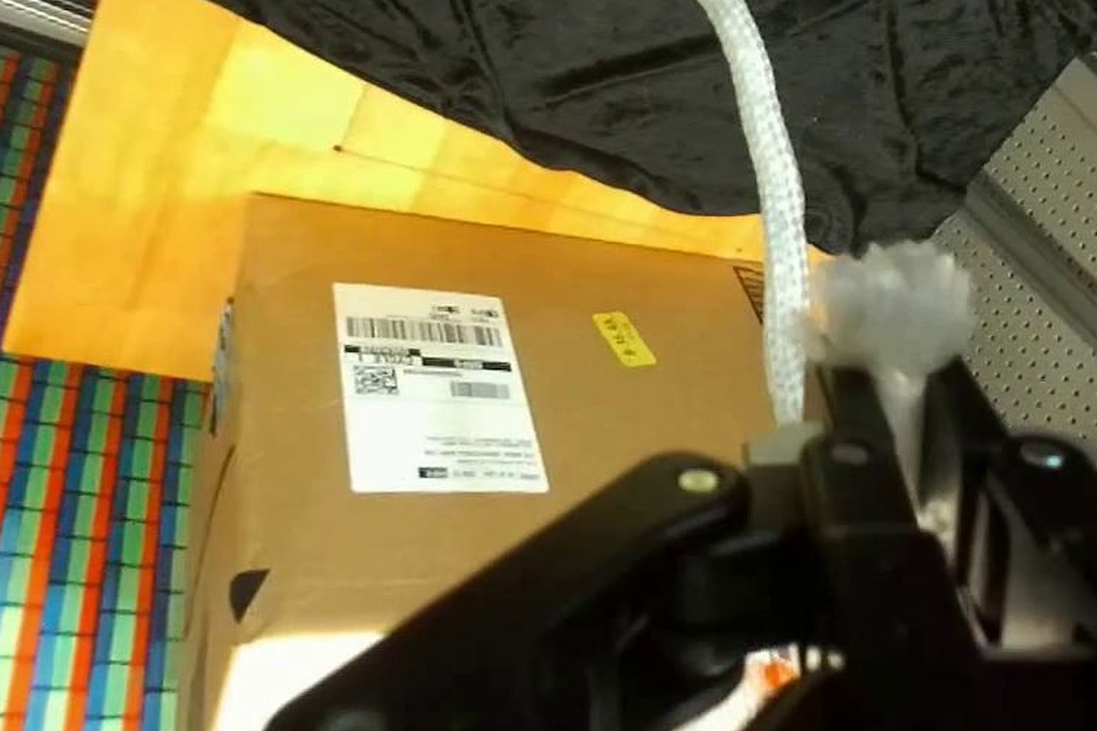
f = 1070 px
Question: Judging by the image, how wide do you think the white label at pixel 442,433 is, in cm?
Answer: 9.9 cm.

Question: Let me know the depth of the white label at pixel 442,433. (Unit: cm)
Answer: 56.8 cm.

